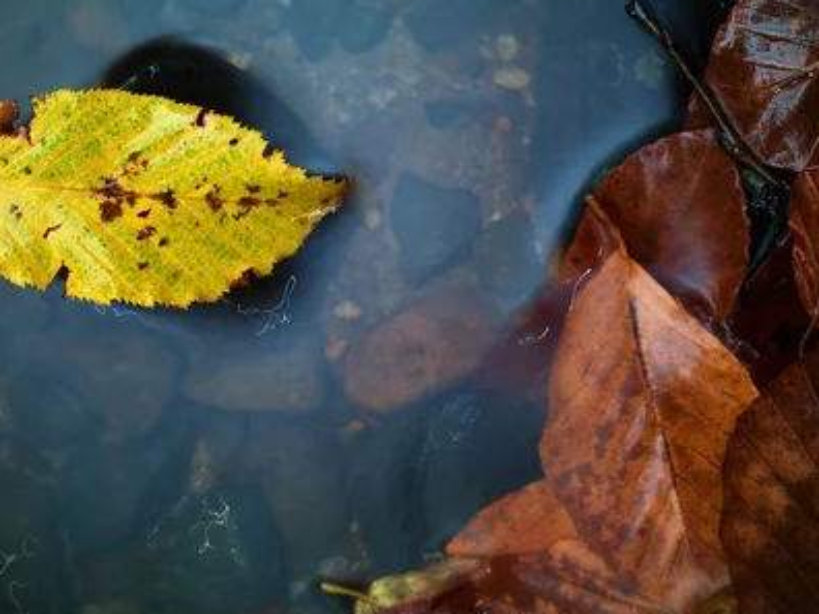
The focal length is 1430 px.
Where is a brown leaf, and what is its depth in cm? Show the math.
Pixel: (644, 431)
Opposite edges: (590, 199), (669, 608)
Span in the image = √((669 - 590)² + (608 - 199)²) = 417 px
Physical span ≈ 7.2 cm
Distance = focal length · physical span / span in the image = 1430 · 7.2 / 417 = 24.7 cm
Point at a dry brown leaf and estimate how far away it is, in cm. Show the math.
Pixel: (683, 218)
Opposite edges: (650, 143), (724, 319)
Span in the image = √((724 - 650)² + (319 - 143)²) = 191 px
Physical span ≈ 3.4 cm
Distance = focal length · physical span / span in the image = 1430 · 3.4 / 191 = 25.5 cm
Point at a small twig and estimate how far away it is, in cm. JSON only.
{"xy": [698, 83], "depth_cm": 26.0}
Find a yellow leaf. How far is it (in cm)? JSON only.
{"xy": [114, 195], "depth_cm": 25.2}
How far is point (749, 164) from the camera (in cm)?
25.8
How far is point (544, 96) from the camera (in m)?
0.265
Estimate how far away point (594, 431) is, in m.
0.252
